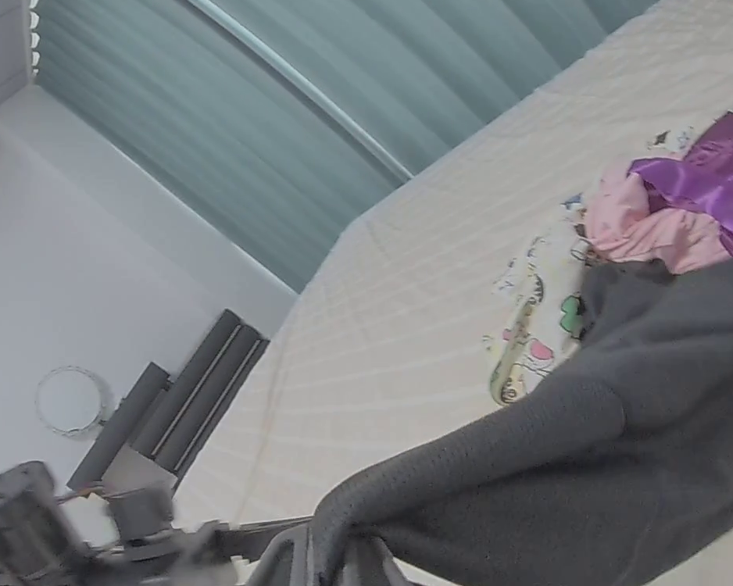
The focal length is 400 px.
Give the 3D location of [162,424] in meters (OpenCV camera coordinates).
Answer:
(-1.344, 0.870, 2.383)

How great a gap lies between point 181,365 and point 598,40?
3093mm

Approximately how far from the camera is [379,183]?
208.3 cm

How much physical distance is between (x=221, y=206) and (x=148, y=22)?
4.352 feet

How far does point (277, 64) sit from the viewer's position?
1727 mm

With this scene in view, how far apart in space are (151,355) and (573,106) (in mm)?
2931

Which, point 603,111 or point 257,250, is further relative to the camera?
point 257,250

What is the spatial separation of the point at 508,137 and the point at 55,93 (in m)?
3.25

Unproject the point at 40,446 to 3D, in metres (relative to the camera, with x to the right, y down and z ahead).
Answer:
(-2.219, 1.040, 2.114)

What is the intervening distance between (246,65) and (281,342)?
1377mm

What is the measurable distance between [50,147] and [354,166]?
7.532ft

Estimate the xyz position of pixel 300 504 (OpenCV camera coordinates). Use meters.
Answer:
(-0.108, 0.365, 0.640)

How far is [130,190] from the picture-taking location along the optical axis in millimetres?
2644

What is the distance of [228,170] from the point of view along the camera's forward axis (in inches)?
95.98

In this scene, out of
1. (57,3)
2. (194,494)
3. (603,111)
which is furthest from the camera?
(57,3)

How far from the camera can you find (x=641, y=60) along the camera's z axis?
714 mm

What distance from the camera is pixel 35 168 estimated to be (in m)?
2.40

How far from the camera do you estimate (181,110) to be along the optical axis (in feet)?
7.09

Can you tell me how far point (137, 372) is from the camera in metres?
2.63

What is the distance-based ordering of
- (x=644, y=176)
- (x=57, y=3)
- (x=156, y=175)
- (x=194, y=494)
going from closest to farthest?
(x=644, y=176), (x=194, y=494), (x=57, y=3), (x=156, y=175)

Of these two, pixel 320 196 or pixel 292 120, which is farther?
pixel 320 196

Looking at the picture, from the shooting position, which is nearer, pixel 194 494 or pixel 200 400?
pixel 194 494

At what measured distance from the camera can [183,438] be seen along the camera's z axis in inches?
96.42
